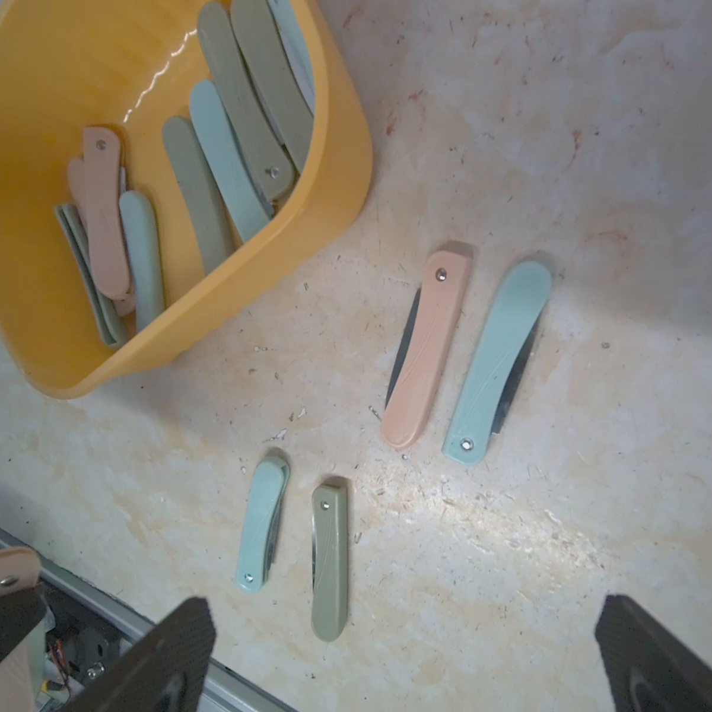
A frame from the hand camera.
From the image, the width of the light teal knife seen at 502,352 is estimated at 0.024 m.
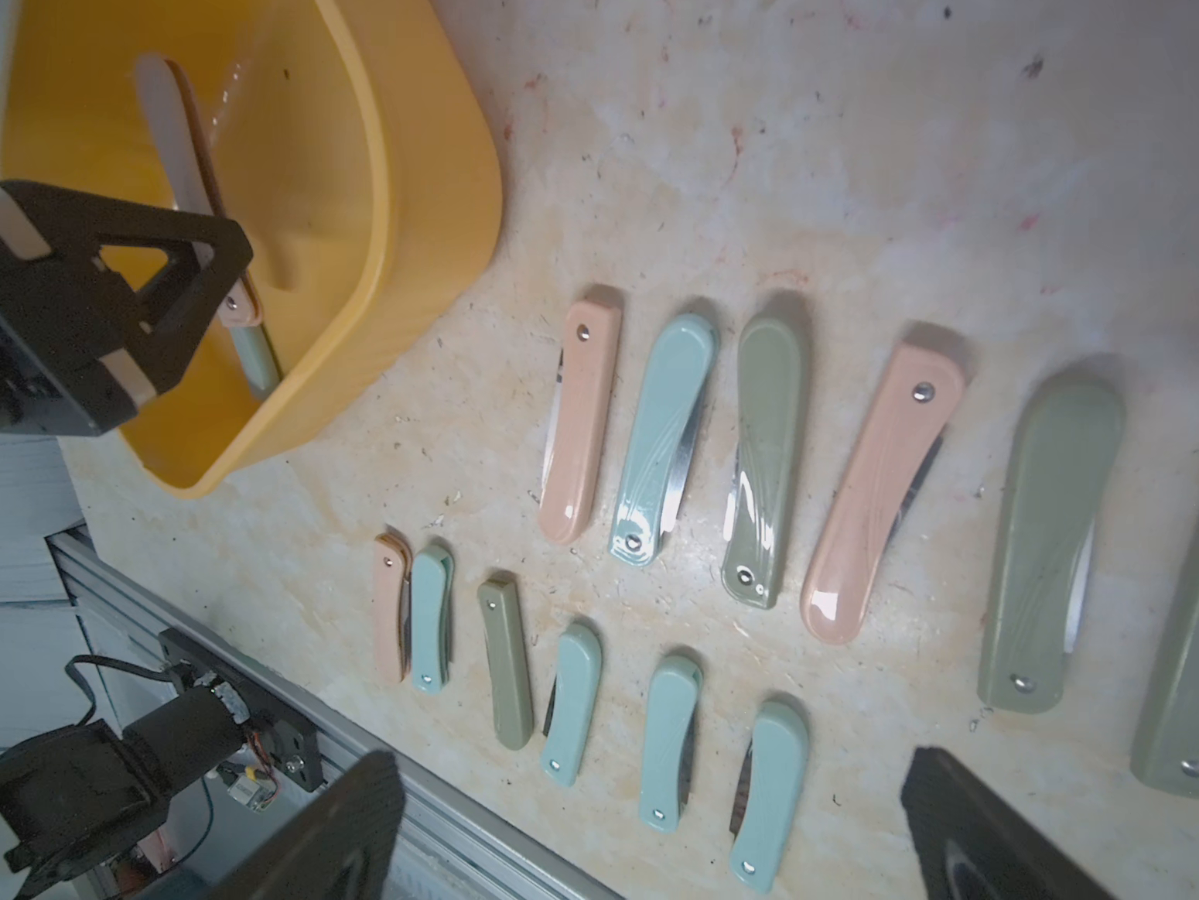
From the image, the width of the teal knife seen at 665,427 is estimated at 0.024 m.
